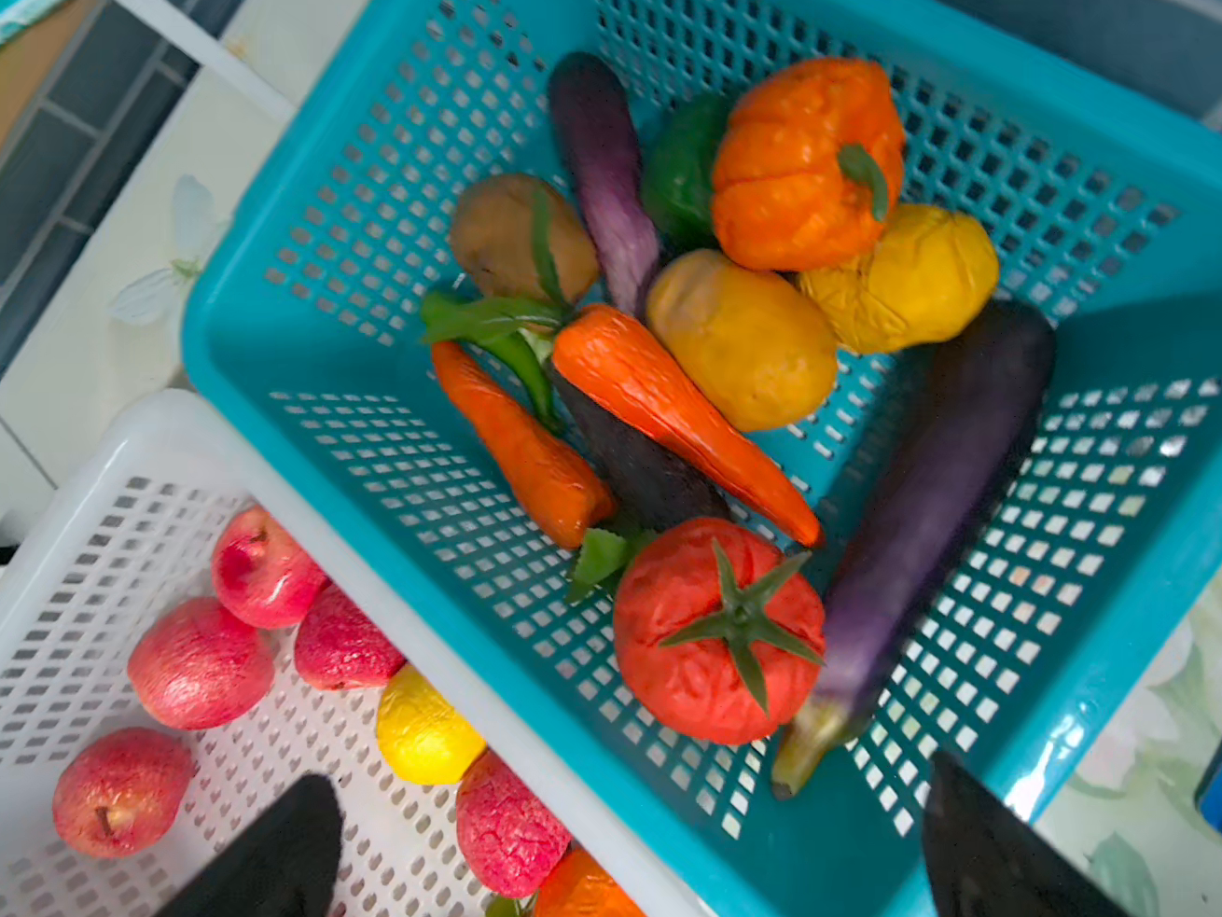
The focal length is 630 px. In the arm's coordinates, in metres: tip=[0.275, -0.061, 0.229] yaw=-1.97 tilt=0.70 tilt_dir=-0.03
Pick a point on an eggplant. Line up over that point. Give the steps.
Eggplant: pixel (963, 448)
Where the gripper would land: (717, 668)
Error right in the image ≈ 0.091 m
Error up in the image ≈ 0.072 m
Image right, in the arm's axes = (cos(yaw), sin(yaw)) = (cos(-1.97), sin(-1.97)) = (-0.389, -0.921)
Image up, in the arm's axes = (-sin(yaw), cos(yaw)) = (0.921, -0.389)
Move = error right * image right + error up * image up = 0.091 * (-0.389, -0.921) + 0.072 * (0.921, -0.389) = (0.031, -0.112) m
Target = tip + move = (0.275, -0.061) + (0.031, -0.112) = (0.306, -0.173) m
Length of the move = sqrt(0.031^2 + (-0.112)^2) = 0.116 m
Lined up to begin with (within 0.02 m)? 0.116 >= 0.02, so no
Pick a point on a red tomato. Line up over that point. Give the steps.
Red tomato: pixel (689, 685)
Where the gripper would land: (717, 668)
Error right in the image ≈ -0.008 m
Error up in the image ≈ -0.006 m
Image right, in the arm's axes = (cos(yaw), sin(yaw)) = (cos(-1.97), sin(-1.97)) = (-0.389, -0.921)
Image up, in the arm's axes = (-sin(yaw), cos(yaw)) = (0.921, -0.389)
Move = error right * image right + error up * image up = -0.008 * (-0.389, -0.921) + (-0.006) * (0.921, -0.389) = (-0.002, 0.010) m
Target = tip + move = (0.275, -0.061) + (-0.002, 0.010) = (0.273, -0.051) m
Length of the move = sqrt((-0.002)^2 + 0.010^2) = 0.010 m
Lined up to begin with (within 0.02 m)? 0.010 < 0.02, so yes
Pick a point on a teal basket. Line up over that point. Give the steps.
Teal basket: pixel (1193, 261)
Where the gripper would land: (717, 668)
Error right in the image ≈ 0.157 m
Error up in the image ≈ 0.123 m
Image right, in the arm's axes = (cos(yaw), sin(yaw)) = (cos(-1.97), sin(-1.97)) = (-0.389, -0.921)
Image up, in the arm's axes = (-sin(yaw), cos(yaw)) = (0.921, -0.389)
Move = error right * image right + error up * image up = 0.157 * (-0.389, -0.921) + 0.123 * (0.921, -0.389) = (0.052, -0.192) m
Target = tip + move = (0.275, -0.061) + (0.052, -0.192) = (0.327, -0.253) m
Length of the move = sqrt(0.052^2 + (-0.192)^2) = 0.199 m
Lined up to begin with (within 0.02 m)? 0.199 >= 0.02, so no
